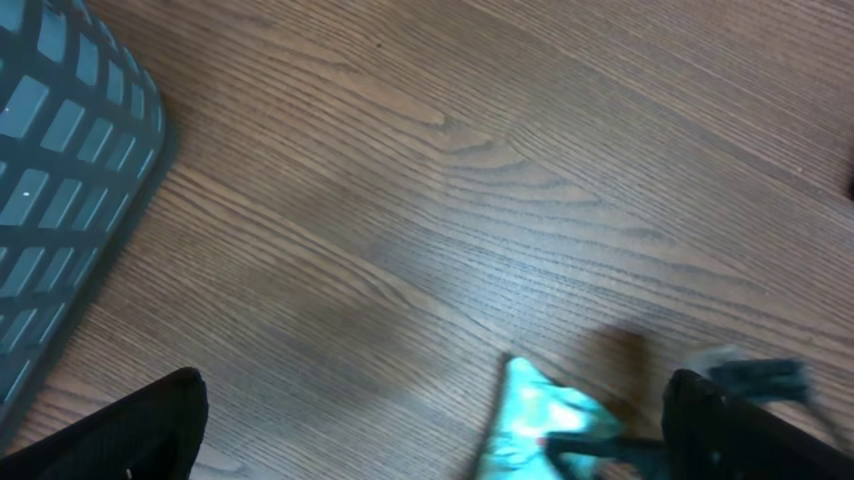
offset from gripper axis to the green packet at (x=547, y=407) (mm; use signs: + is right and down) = (83, 167)
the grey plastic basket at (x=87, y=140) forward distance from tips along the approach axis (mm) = 132
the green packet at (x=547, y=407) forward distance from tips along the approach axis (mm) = 152
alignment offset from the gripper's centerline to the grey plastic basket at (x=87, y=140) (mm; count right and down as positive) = (-162, -26)
